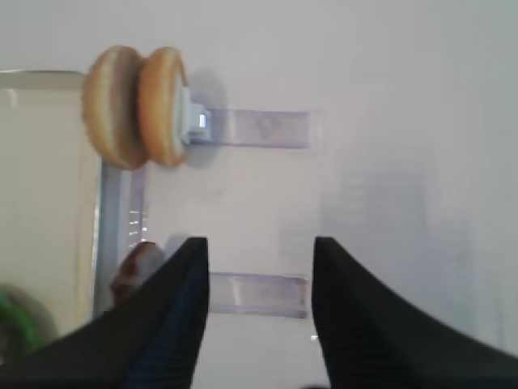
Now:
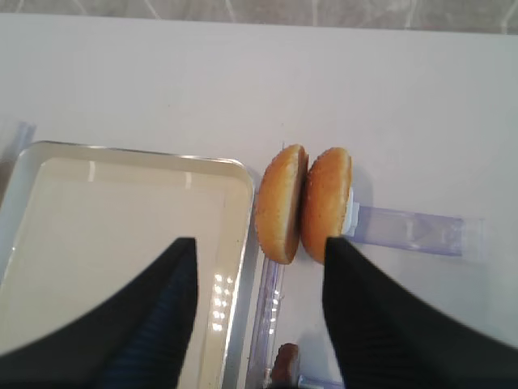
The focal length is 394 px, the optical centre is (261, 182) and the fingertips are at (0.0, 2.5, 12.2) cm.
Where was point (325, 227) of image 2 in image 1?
[154, 127]
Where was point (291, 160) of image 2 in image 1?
[107, 61]
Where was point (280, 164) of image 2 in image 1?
[98, 66]
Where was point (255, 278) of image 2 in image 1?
[122, 192]
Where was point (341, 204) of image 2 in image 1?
[166, 103]
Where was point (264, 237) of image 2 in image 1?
[96, 143]
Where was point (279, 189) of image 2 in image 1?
[95, 91]
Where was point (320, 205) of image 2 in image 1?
[146, 106]
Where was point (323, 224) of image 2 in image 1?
[151, 124]
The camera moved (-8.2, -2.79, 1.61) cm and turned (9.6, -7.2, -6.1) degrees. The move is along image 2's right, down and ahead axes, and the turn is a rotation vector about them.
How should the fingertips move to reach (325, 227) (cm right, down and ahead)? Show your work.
Same point in image 1: (154, 127)
Lens distortion: small
Corrected for the turn = (154, 127) rotated by (-9.6, 7.2, 6.1) degrees = (209, 186)
Parallax in x = 209 − 325 = -116 px
Pixels from centre = 209 − 261 = -52 px
Depth = (focal length × move right − pixels from centre × move ahead) ÷ parallax = (394 × (-8.2) − (-52) × 1.61) ÷ (-116) = (-3230.8 − (-83.72)) ÷ (-116) = -3147.08 ÷ (-116) = 27.1 cm
Right of the camera = (x − centre x) × depth ÷ focal length = (325 − 261) × 27.1 ÷ 394 = 4.4 cm
Down from the camera = (y − centre y) × depth ÷ focal length = (227 − 182) × 27.1 ÷ 394 = 3.1 cm
From the fingertips = (right, down, depth) − fingertips = (4.4, 3.1, 27.1) − (0.0, 2.5, 12.2) = (4.4, 0.6, 14.9) cm
Between the fingers? no
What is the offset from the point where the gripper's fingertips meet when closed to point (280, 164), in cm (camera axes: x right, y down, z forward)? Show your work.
Same point in image 1: (98, 66)
Lens distortion: small
Corrected for the turn = (98, 66) rotated by (-9.6, 7.2, 6.1) degrees = (167, 125)
Parallax in x = 167 − 280 = -113 px
Pixels from centre = 167 − 261 = -94 px
Depth = (focal length × move right − pixels from centre × move ahead) ÷ parallax = (394 × (-8.2) − (-94) × 1.61) ÷ (-113) = (-3230.8 − (-151.34)) ÷ (-113) = -3079.46 ÷ (-113) = 27.3 cm
Right of the camera = (x − centre x) × depth ÷ focal length = (280 − 261) × 27.3 ÷ 394 = 1.3 cm
Down from the camera = (y − centre y) × depth ÷ focal length = (164 − 182) × 27.3 ÷ 394 = -1.2 cm
From the fingertips = (right, down, depth) − fingertips = (1.3, -1.2, 27.3) − (0.0, 2.5, 12.2) = (1.3, -3.7, 15.1) cm
Between the fingers? no
